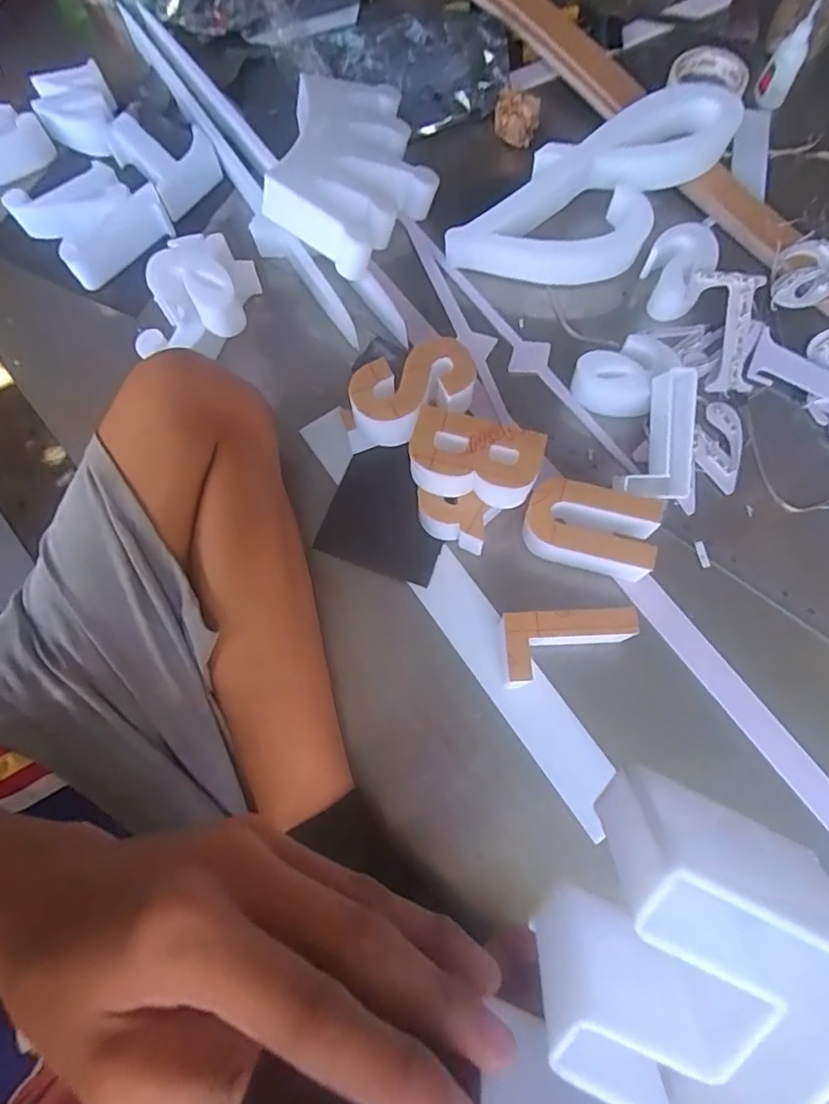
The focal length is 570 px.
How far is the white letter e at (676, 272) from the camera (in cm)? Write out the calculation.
Opposite edges: (706, 223), (649, 317)
Actual size ≈ 11.4 cm
Apparent size = sqrt((706 - 649)^2 + (317 - 223)^2) = 110 px
Depth = focal length * actual size / apparent size = 570 * 11.4 / 110 = 59.1 cm
